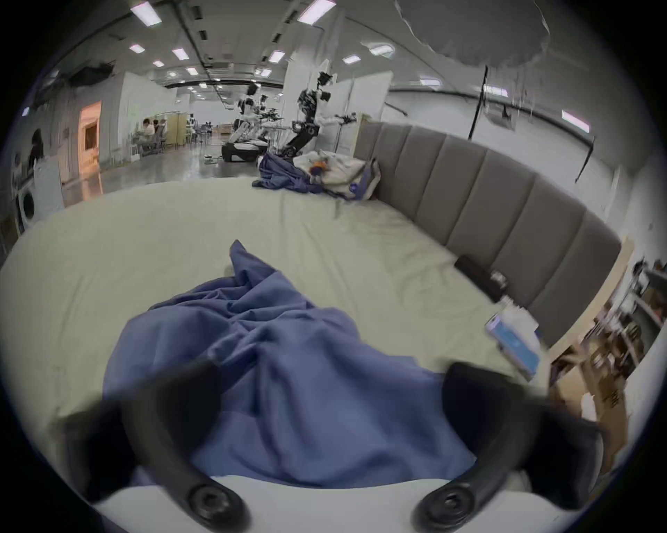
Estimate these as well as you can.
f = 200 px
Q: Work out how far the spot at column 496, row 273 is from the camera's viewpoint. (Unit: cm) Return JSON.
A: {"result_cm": 44.2}
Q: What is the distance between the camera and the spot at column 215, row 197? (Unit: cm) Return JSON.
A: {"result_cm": 52.9}
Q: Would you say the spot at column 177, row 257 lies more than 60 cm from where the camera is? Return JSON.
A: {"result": false}
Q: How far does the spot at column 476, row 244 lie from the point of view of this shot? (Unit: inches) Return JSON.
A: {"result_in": 19.4}
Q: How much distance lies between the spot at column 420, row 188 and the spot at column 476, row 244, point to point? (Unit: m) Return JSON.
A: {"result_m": 0.290}
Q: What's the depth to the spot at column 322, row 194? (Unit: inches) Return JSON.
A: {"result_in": 30.3}
